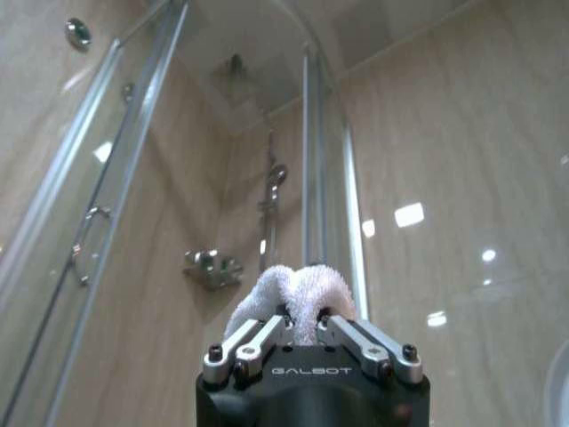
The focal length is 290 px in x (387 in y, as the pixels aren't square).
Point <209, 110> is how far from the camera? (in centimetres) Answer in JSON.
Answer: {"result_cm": 186}
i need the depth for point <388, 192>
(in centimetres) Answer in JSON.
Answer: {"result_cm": 132}
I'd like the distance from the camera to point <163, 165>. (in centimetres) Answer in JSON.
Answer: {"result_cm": 146}
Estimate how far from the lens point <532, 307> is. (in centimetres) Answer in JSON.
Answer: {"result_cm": 90}
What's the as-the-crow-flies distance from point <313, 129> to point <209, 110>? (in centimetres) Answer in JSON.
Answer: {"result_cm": 100}
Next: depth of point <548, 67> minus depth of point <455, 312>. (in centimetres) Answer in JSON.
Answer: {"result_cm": 19}
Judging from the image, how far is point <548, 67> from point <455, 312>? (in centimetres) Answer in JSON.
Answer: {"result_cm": 87}
